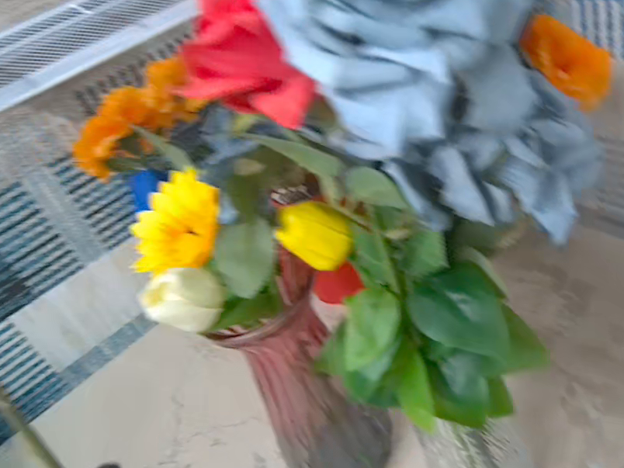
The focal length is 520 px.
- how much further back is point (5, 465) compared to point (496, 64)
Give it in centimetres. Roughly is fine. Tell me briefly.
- How much farther point (5, 465) is than point (496, 64) from the camera: 54 cm.
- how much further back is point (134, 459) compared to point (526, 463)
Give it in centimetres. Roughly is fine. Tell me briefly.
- How much farther point (134, 459) is than point (526, 463) from the camera: 24 cm.
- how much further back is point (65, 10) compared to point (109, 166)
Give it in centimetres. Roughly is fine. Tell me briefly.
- How much farther point (65, 10) is than point (109, 166) from the camera: 24 cm.
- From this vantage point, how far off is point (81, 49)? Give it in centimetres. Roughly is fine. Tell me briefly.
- Looking through the camera, point (81, 49) is about 64 cm away.
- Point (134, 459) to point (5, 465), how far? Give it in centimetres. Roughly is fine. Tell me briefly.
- Point (134, 459) and point (5, 465) are 20 cm apart.
